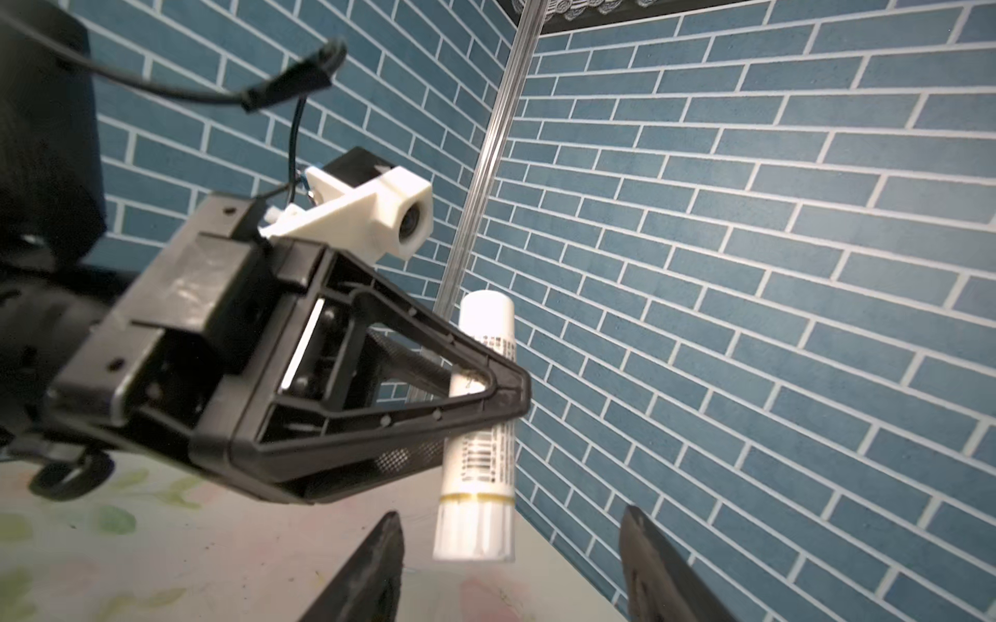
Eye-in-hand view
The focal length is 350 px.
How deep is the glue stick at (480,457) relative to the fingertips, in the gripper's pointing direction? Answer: About 21 millimeters
